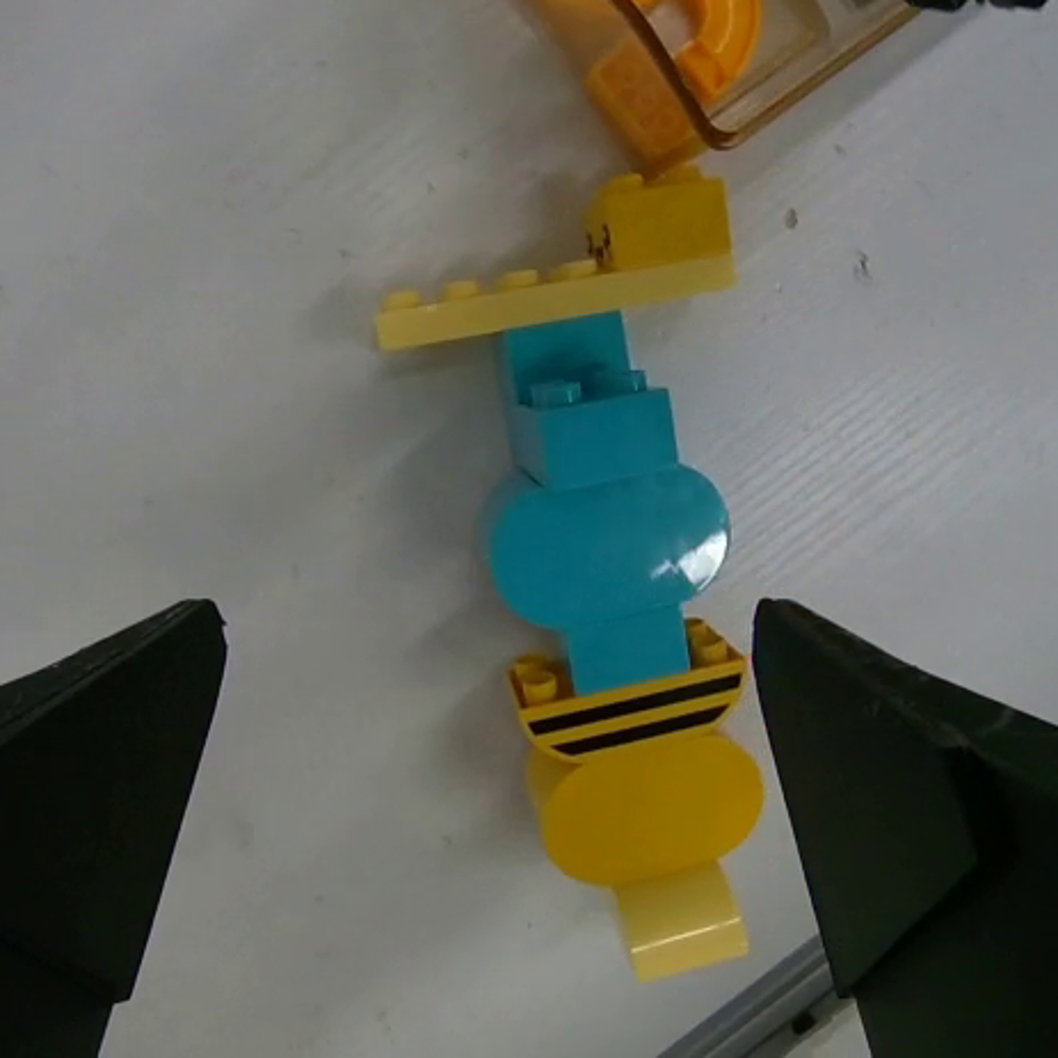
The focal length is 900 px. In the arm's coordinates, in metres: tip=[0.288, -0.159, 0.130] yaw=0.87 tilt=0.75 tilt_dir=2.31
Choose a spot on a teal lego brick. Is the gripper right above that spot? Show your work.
Teal lego brick: at (638, 647)
Spot straight below the gripper: (447, 519)
Error right in the picture ≈ 0.047 m
Error up in the picture ≈ -0.029 m
Picture right, in the arm's axes = (cos(yaw), sin(yaw)) = (cos(0.87), sin(0.87)) = (0.645, 0.764)
Picture up, in the arm's axes = (-sin(yaw), cos(yaw)) = (-0.764, 0.645)
Move = error right × picture right + error up × picture up = 0.047 × (0.645, 0.764) + (-0.029) × (-0.764, 0.645) = (0.052, 0.017) m
Target = tip + move = (0.288, -0.159) + (0.052, 0.017) = (0.340, -0.142) m
Distance to move = √(0.052² + 0.017²) = 0.055 m
Lined up (within 0.02 m)? 0.055 ≥ 0.02, so no
